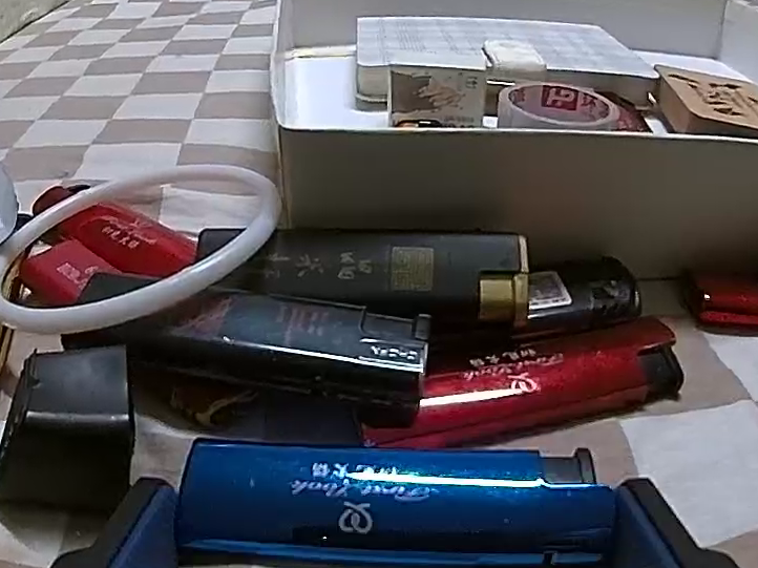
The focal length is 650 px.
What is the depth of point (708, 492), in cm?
12.0
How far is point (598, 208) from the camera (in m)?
0.163
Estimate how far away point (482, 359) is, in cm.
14.5
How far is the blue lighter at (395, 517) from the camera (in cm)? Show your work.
Real size: about 2.0 cm
Edge pixels: (394, 564), (397, 450)
Size in the image = sqrt((397 - 394)^2 + (564 - 450)^2) = 114 px
Distance from the camera = focal length * real size / size in the image = 650 * 2.0 / 114 = 11.4 cm
